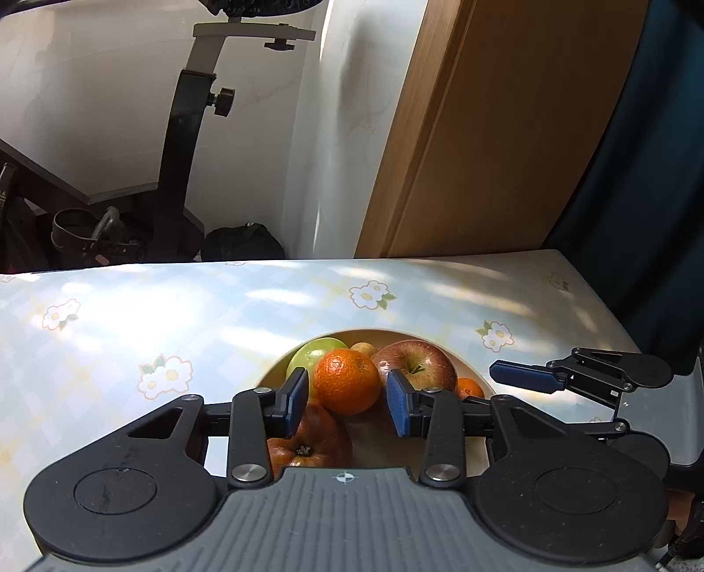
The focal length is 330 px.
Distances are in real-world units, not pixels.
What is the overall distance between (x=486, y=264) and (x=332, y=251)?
27.9 centimetres

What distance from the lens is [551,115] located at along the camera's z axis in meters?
0.293

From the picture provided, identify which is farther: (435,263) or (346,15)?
(346,15)

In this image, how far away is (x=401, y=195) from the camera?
0.342 metres

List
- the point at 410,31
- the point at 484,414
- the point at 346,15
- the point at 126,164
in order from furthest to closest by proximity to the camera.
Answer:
the point at 126,164 → the point at 346,15 → the point at 410,31 → the point at 484,414

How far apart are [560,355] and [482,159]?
9.43 inches

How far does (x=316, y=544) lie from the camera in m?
0.042

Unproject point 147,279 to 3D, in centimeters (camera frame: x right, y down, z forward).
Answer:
(-19.2, -1.7, 27.6)

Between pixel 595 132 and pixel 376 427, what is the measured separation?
489 millimetres

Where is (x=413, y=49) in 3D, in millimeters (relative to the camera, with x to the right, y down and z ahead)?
(73, -269, 275)

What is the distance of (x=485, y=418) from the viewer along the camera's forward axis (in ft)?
0.298

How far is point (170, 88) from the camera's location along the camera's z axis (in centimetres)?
60.3

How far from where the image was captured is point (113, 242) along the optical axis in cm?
38.5

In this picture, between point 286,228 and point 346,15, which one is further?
point 286,228

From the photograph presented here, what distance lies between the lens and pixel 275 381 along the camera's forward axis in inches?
8.11

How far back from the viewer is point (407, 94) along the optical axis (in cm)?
29.2

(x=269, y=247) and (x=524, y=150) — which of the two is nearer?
(x=524, y=150)

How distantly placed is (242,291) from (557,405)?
0.324 meters

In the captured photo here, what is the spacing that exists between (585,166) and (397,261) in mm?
349

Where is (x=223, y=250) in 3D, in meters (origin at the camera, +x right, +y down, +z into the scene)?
(-0.365, -0.140, 0.920)

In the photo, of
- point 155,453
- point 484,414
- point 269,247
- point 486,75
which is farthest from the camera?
point 269,247

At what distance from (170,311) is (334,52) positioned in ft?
1.779

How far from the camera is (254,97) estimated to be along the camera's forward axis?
27.89 inches
